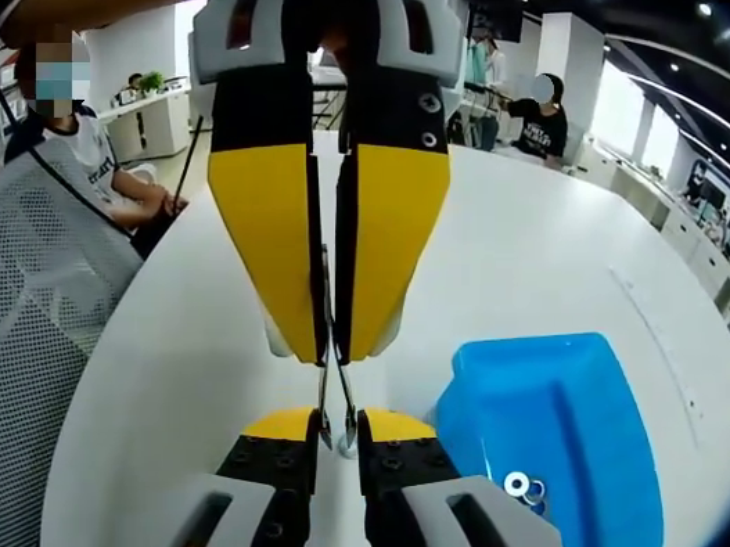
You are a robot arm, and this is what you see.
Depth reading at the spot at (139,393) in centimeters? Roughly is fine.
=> Roughly 13cm
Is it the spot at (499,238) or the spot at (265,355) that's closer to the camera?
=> The spot at (265,355)
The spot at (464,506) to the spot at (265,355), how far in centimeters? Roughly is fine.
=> Roughly 15cm
